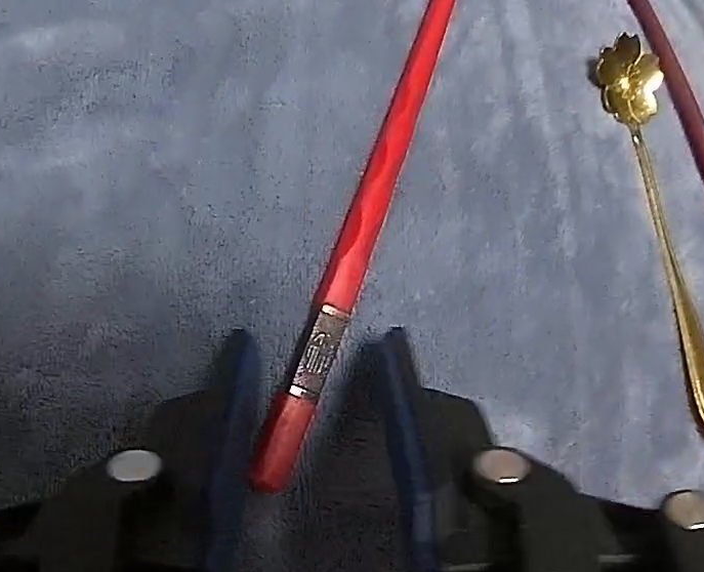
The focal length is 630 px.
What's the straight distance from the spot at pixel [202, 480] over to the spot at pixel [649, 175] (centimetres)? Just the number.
15.0
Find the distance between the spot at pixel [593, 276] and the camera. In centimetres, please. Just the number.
15.5
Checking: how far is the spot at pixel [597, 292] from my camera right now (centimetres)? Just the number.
15.4
